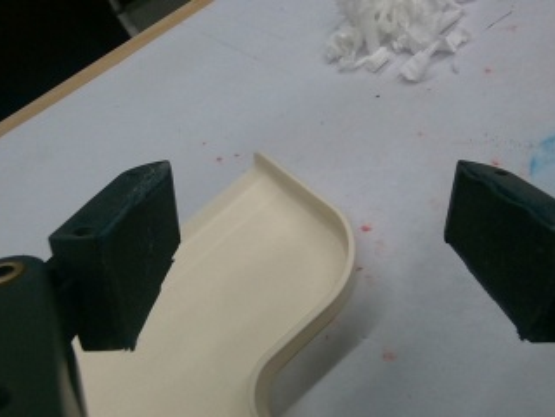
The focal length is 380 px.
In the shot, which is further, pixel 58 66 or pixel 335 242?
pixel 58 66

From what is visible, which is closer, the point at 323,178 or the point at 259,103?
the point at 323,178

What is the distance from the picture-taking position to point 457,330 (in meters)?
0.14

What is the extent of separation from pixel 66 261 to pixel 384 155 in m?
0.16

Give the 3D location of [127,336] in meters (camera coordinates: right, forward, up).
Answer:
(-0.031, 0.078, -0.026)

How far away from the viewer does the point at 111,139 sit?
305mm

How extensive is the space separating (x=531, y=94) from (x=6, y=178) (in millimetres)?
386

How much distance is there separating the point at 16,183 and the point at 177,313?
0.22 meters

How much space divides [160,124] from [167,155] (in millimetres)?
43

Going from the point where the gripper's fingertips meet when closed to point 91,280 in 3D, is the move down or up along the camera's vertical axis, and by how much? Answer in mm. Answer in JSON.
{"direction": "down", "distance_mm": 18}

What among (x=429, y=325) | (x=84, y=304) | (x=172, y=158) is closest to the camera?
(x=84, y=304)

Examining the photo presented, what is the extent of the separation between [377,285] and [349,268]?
1.4 centimetres

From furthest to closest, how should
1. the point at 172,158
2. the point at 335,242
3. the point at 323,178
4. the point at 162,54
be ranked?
the point at 162,54 → the point at 172,158 → the point at 323,178 → the point at 335,242

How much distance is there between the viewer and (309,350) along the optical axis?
151 mm

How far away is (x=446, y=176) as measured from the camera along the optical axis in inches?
7.02

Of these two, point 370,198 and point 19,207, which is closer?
point 370,198

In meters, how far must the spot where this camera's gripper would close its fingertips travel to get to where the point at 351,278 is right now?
0.06

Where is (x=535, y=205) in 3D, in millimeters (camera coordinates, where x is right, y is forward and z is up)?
(54, 76, 1)

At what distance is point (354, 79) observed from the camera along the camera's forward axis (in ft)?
0.82

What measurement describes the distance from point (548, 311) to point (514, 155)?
0.408 feet

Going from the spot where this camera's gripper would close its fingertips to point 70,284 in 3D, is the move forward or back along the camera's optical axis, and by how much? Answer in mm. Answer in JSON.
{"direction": "back", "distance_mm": 35}

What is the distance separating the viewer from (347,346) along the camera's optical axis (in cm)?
14.6

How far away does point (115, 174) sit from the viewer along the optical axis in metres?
0.27

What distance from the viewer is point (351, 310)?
0.15 m

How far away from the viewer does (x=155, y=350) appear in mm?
174

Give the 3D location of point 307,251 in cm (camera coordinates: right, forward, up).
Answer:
(1.5, 17.8, -2.0)

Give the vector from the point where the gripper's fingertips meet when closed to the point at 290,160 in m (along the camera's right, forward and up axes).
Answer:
(-0.001, 0.114, 0.023)
